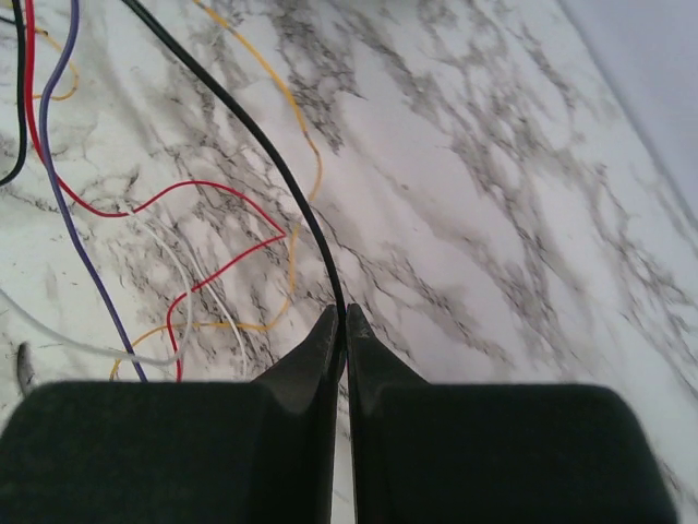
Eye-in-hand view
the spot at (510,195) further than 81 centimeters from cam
No

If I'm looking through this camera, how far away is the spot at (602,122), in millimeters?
Approximately 416 millimeters

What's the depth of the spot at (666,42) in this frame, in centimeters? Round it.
Approximately 41 centimeters

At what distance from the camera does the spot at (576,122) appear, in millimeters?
Approximately 403 millimeters

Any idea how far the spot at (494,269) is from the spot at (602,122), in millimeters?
Approximately 216 millimeters

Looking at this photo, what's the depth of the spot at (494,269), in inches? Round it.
Approximately 13 inches

